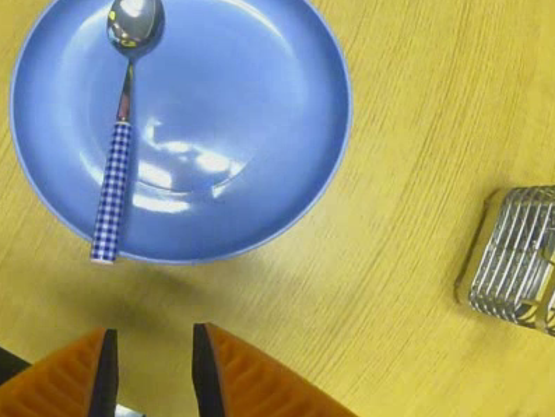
1. Compared to the spoon at x=122, y=116, how much farther from the lens is the spot at pixel x=491, y=11 in centimeters? Return JSON.
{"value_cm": 6.9}
2. If I'm looking through this camera, how far away is the blue plate at x=259, y=109 in centimeters? Return JSON.
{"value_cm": 27.7}
3. Find the real distance, not the image one, between the blue plate at x=259, y=109 and the spoon at x=122, y=116. (Unit: centimeters) Return JSON.
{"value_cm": 8.4}
4. depth of the spot at pixel x=48, y=227
(Unit: centimeters) Return JSON.
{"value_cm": 26.2}
5. Tell me how far into the scene the spot at pixel x=162, y=205 sits, measured from the camera. (Unit: centimeters) Return JSON.
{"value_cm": 26.6}
